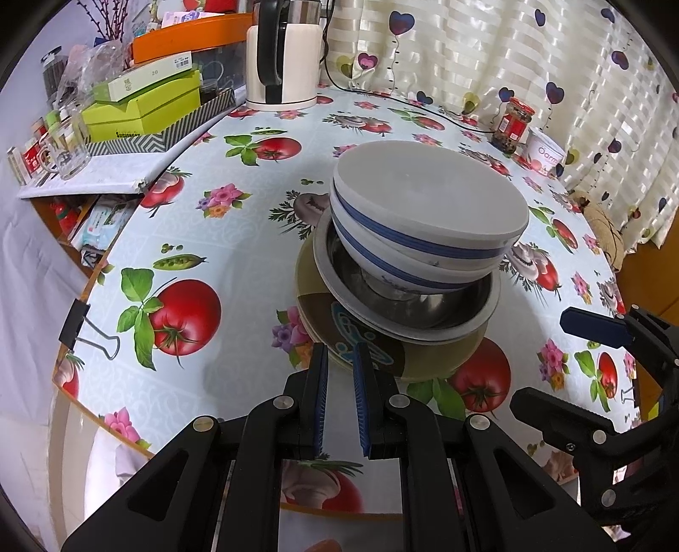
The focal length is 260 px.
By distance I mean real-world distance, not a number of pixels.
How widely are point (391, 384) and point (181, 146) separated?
446 mm

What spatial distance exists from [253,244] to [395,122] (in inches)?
15.10

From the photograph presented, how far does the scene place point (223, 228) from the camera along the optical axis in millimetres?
230

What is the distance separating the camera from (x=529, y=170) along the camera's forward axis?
0.436 metres

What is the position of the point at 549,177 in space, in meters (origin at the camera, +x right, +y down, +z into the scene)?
(0.531, -0.271, 0.453)

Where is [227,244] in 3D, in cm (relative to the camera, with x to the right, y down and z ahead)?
(-10.1, -3.7, 22.1)

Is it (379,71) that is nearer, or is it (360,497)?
(360,497)

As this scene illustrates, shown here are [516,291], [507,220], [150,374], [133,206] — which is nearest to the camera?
[507,220]

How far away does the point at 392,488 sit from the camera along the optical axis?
132mm

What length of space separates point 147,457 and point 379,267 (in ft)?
0.664

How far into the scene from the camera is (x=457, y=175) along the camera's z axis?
0.148 m

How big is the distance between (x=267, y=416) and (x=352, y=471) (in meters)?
0.109

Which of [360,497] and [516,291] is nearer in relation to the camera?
[360,497]

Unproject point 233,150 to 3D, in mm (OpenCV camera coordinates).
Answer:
(-144, -187, 307)

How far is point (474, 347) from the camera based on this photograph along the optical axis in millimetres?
156

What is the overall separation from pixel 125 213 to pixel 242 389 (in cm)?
64.9

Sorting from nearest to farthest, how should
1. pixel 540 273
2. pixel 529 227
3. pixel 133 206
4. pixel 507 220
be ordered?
pixel 507 220
pixel 540 273
pixel 529 227
pixel 133 206

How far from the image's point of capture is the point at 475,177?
0.463 ft

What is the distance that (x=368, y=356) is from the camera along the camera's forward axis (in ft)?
0.347

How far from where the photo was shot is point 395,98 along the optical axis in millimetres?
520

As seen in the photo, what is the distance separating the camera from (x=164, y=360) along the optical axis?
160 mm

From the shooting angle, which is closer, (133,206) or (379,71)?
(379,71)

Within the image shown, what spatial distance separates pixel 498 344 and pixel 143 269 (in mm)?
334
